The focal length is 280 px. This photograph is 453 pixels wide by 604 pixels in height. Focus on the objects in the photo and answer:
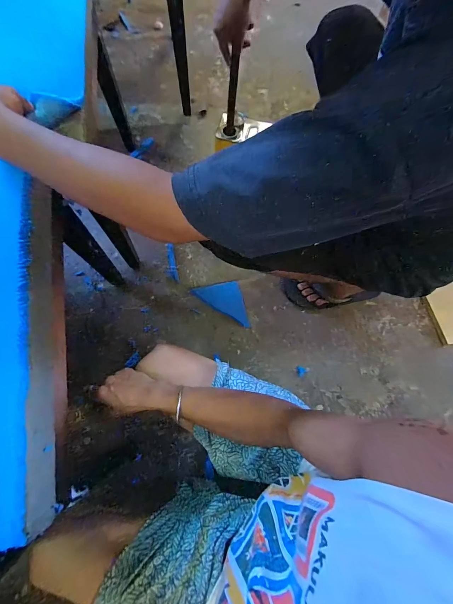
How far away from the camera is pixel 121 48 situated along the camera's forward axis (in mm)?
1195

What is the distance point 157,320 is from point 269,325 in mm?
331

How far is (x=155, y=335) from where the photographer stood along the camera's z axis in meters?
0.811

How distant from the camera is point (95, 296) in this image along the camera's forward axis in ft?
2.702

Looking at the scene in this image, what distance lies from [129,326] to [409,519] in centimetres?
74.9

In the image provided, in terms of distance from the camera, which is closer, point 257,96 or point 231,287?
point 231,287

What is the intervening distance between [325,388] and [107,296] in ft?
2.232

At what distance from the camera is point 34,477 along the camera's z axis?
0.315 m

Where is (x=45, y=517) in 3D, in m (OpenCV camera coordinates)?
(-0.205, 0.244, 0.318)

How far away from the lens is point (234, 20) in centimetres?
58.7

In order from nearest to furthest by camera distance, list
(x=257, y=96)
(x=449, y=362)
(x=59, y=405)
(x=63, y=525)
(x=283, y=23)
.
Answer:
1. (x=59, y=405)
2. (x=63, y=525)
3. (x=449, y=362)
4. (x=257, y=96)
5. (x=283, y=23)

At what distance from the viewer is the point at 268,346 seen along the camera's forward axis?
0.814 metres

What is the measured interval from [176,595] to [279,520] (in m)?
0.228

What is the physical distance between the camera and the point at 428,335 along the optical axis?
2.707ft

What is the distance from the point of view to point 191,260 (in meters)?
0.891

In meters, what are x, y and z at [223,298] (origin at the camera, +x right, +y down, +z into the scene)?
(-0.010, -0.009, 0.850)

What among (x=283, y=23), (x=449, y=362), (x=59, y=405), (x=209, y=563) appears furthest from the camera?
(x=283, y=23)

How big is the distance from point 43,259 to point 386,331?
878 mm

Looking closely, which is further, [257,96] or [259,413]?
[257,96]

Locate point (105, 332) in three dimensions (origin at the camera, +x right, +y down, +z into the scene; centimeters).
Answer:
(-34.3, 8.6, 79.5)

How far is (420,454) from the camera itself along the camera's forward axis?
0.700 ft

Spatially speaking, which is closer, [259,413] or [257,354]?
[259,413]

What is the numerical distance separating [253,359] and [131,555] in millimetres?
484
